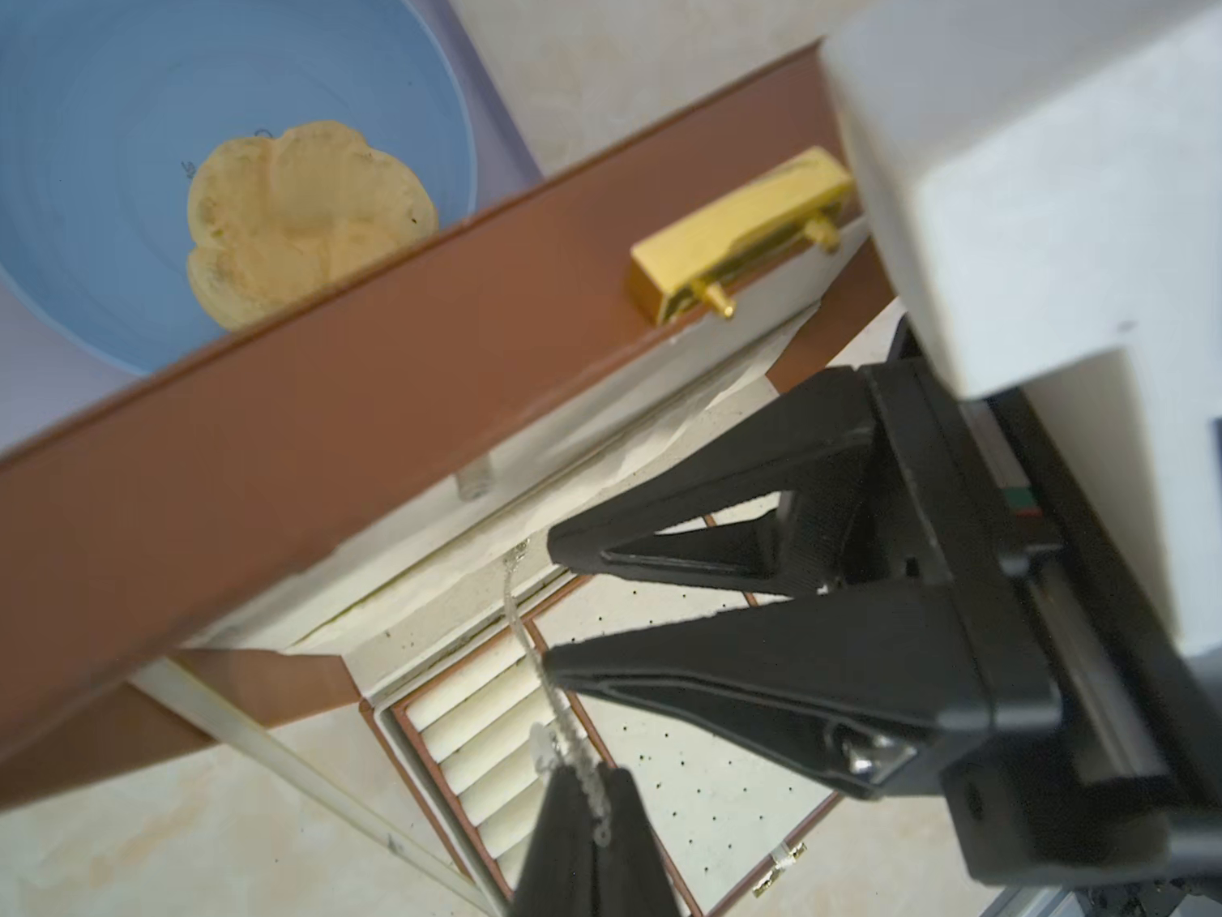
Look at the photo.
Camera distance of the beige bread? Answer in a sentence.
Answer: In camera coordinates, the beige bread has a depth of 21.7 centimetres.
